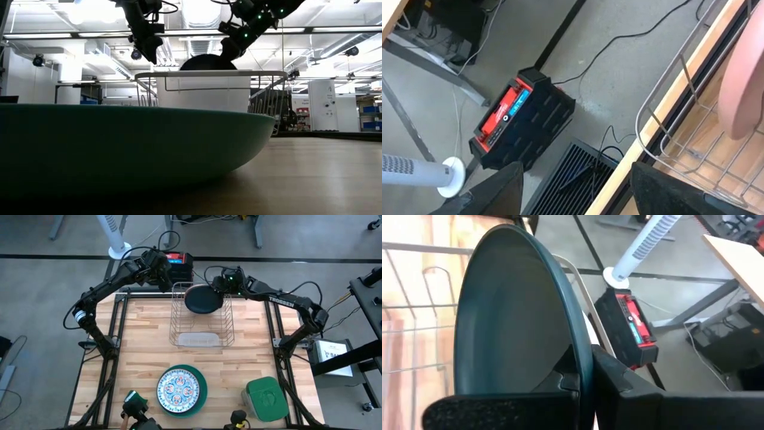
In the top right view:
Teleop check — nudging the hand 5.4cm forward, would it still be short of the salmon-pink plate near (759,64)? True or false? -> True
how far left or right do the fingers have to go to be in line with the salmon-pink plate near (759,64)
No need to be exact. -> Around 0.15m to the right.
